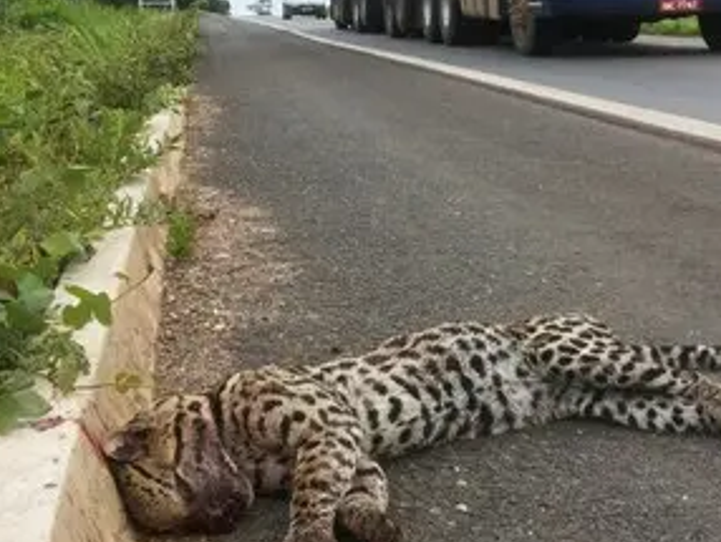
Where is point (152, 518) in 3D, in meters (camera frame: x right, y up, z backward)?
(-0.48, -0.57, -3.23)

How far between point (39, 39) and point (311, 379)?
415 inches

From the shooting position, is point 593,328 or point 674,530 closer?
point 674,530

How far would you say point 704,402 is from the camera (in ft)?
12.3

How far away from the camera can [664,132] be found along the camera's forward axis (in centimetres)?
958

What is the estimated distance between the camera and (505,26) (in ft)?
77.5

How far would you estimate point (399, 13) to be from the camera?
26847 millimetres

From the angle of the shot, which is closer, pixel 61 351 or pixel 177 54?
pixel 61 351

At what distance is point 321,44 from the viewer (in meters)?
26.9

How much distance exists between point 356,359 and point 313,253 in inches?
88.8

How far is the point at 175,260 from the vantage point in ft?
19.7

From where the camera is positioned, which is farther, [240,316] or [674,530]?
[240,316]

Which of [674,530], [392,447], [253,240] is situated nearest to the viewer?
[674,530]

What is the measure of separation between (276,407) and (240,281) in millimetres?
2251

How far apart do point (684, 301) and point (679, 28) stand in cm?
2329

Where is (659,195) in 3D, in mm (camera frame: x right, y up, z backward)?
(1621, 410, -7174)

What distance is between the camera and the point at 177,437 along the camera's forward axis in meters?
3.35

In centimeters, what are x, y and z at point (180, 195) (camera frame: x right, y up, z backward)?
(-101, 43, -773)

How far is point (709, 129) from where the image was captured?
9.50 meters

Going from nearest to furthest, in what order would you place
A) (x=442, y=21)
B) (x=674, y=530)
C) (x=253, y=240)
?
(x=674, y=530)
(x=253, y=240)
(x=442, y=21)

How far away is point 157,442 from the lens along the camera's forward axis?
131 inches

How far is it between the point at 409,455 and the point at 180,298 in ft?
6.16

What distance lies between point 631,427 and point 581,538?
0.86 m
